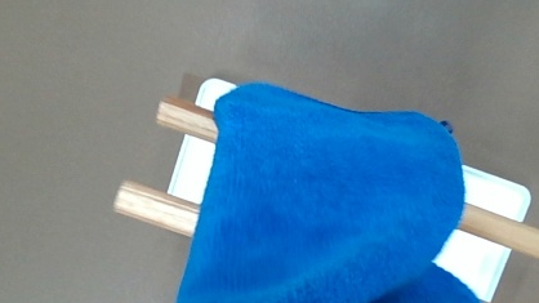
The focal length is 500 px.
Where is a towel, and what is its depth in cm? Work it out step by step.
Location: (326, 254)
Edges: (190, 246), (479, 301)
Size in the image = √((479 − 190)² + (301 − 246)²) = 294 px
Physical size ≈ 10.2 cm
Distance from the camera = focal length × physical size / size in the image = 500 × 10.2 / 294 = 17.3 cm
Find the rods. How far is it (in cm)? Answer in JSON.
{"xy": [535, 241], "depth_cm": 25.3}
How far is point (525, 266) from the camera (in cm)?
36.0
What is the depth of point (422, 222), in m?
0.177
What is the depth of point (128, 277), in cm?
35.0
